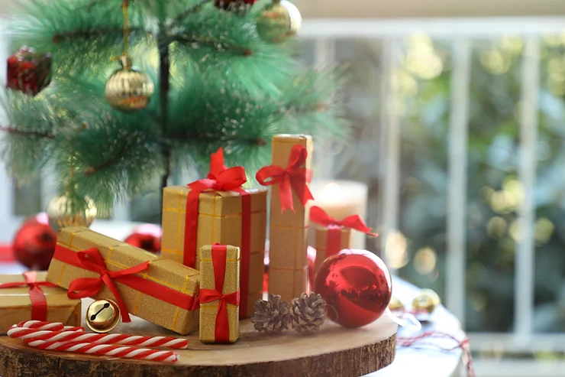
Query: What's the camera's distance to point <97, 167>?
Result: 88.7 centimetres
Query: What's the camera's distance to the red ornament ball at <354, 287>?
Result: 78.8 centimetres
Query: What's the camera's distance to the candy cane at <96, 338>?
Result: 73.4 centimetres
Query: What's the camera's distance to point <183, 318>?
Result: 76.5 centimetres
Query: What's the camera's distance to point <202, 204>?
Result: 79.4 centimetres
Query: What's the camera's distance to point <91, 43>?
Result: 90.4 centimetres
